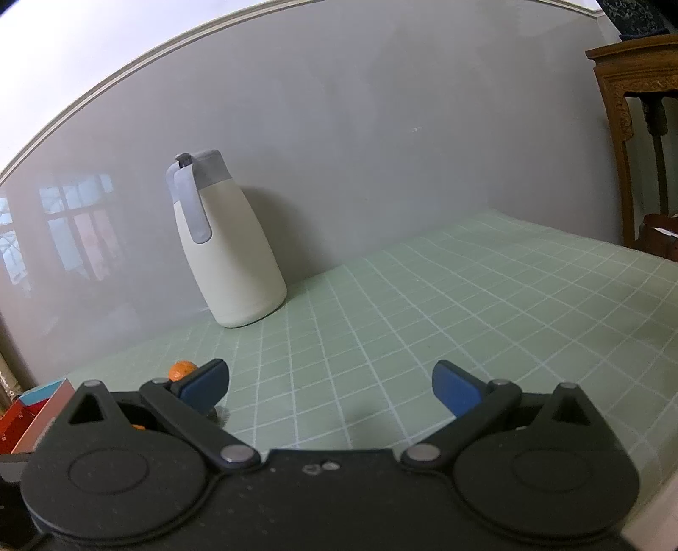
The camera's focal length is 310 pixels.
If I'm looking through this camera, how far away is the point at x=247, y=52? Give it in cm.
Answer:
Close to 43.3 cm.
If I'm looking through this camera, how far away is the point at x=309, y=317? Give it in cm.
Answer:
Close to 40.2 cm.
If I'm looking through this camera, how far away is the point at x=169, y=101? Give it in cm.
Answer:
Close to 44.2 cm.
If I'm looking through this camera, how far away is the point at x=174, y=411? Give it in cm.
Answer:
Close to 7.1 cm.
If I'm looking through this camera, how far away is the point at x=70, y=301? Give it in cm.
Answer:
Close to 52.0 cm.
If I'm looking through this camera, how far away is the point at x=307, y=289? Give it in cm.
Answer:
Close to 50.4 cm.
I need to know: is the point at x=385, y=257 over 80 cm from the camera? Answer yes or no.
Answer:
no
